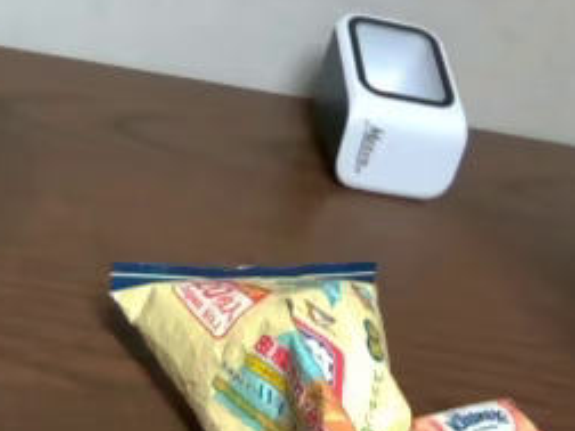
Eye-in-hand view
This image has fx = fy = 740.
| depth at point (5,366) | 0.304 meters |
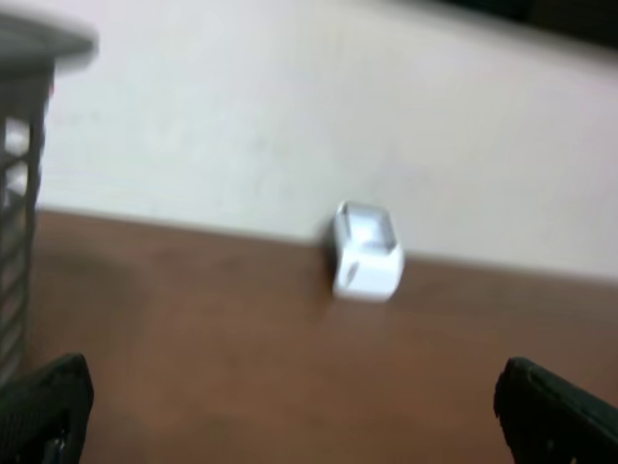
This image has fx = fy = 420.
| depth at point (174,191) | 0.618 meters |
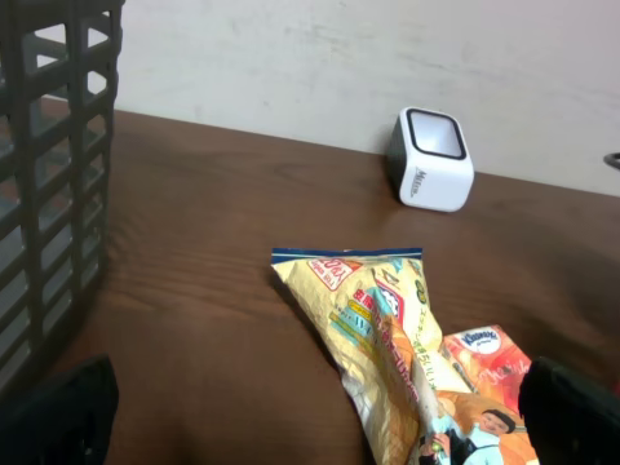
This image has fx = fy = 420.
| depth at point (426,62) | 0.560 meters |
